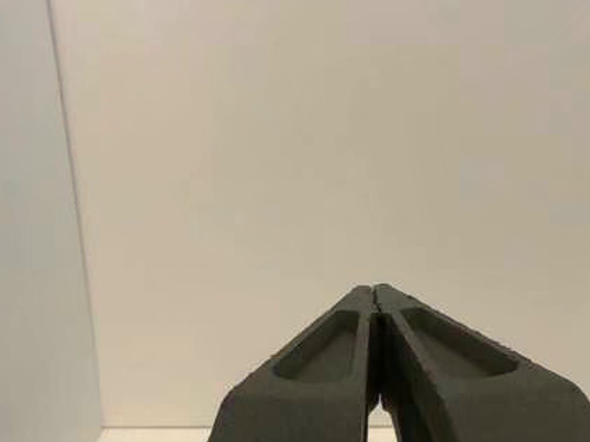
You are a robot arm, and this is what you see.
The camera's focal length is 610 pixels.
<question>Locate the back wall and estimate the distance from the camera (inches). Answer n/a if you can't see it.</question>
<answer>(x=499, y=146), 22.2 inches</answer>
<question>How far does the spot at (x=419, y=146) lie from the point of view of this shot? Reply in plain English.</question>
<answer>It's roughly 22.5 inches from the lens.</answer>
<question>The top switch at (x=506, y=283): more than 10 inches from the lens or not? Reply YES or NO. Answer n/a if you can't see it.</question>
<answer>n/a</answer>
